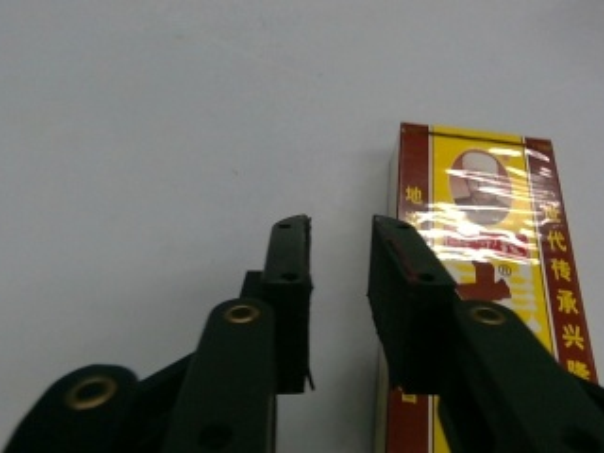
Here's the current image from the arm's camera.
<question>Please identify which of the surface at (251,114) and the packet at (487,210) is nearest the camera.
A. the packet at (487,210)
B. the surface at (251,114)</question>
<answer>A.</answer>
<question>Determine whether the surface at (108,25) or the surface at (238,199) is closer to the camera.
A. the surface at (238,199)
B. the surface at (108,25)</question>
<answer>A.</answer>
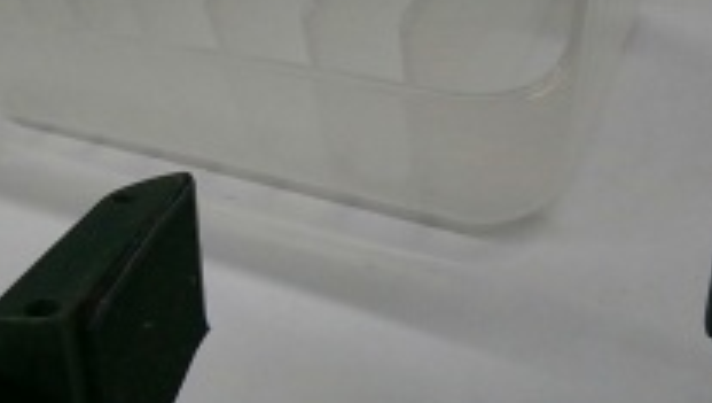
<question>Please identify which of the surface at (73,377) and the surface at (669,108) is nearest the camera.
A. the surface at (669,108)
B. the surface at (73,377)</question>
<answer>B.</answer>
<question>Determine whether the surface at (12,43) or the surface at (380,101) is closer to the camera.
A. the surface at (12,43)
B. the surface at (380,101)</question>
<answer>B.</answer>
